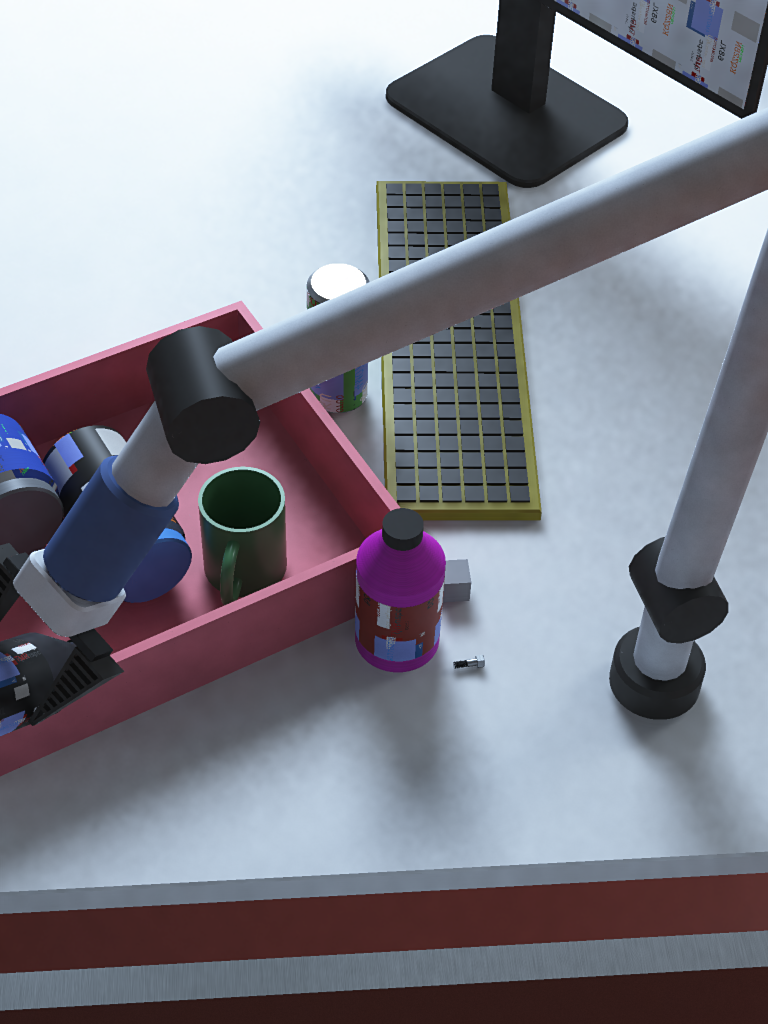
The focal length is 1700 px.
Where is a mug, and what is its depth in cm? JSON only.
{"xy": [242, 550], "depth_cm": 131.8}
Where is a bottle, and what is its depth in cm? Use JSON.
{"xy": [399, 594], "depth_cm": 124.8}
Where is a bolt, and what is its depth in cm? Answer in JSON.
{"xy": [470, 662], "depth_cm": 132.2}
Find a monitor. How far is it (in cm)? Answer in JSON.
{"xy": [556, 112], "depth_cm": 177.9}
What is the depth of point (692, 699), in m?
1.292
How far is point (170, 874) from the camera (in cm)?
120.4
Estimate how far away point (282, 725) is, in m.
1.288
